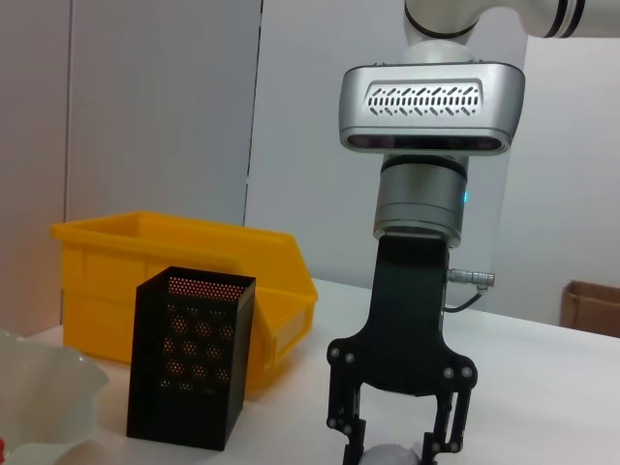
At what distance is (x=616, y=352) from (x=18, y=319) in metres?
0.67

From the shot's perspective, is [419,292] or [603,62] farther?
[603,62]

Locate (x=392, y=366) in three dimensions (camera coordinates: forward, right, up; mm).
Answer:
(337, 51, -75)

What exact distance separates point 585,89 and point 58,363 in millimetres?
2596

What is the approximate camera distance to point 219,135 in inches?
34.62

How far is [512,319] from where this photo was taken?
2.681ft

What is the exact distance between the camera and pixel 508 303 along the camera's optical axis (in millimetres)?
2757

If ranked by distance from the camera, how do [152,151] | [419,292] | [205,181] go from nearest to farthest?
[419,292] < [152,151] < [205,181]

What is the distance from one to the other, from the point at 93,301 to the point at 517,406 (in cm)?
39.7

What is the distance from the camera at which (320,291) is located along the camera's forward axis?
0.86 meters

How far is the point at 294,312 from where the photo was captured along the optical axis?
0.55 meters

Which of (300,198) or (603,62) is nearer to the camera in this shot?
(300,198)

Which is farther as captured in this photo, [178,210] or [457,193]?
[178,210]

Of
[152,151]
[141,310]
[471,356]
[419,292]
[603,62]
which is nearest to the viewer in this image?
[419,292]

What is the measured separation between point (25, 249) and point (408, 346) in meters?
0.40

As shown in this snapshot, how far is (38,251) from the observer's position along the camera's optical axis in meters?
0.58

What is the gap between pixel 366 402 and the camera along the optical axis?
518 millimetres

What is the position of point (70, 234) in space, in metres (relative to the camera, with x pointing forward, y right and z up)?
(0.523, -0.205, 0.000)

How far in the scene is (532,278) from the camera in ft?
8.90

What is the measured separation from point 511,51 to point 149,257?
604 millimetres

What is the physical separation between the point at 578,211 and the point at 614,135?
1.150ft

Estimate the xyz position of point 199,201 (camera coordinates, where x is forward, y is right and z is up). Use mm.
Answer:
(855, -151, 49)

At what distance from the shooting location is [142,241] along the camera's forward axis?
50.6 centimetres
